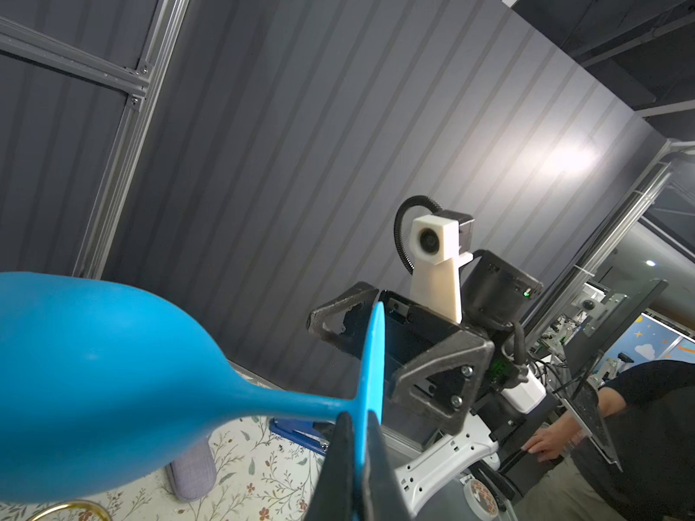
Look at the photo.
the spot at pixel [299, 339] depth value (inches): 30.5
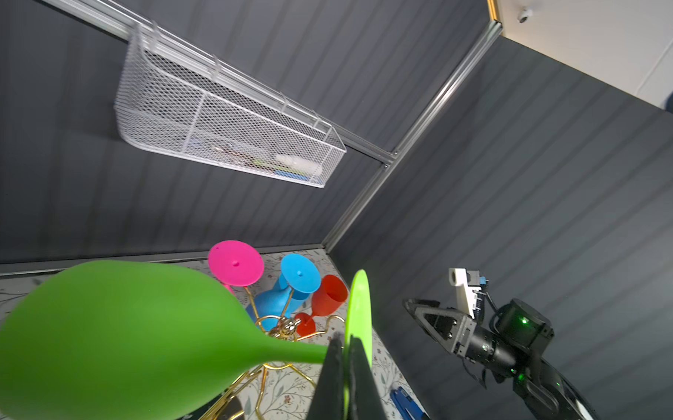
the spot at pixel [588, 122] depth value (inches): 23.9
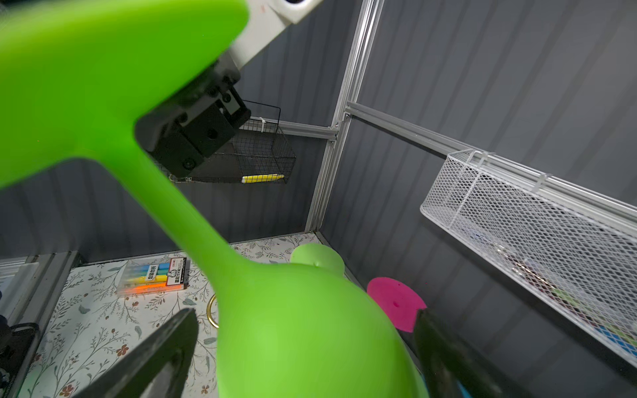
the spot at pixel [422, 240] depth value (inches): 21.8
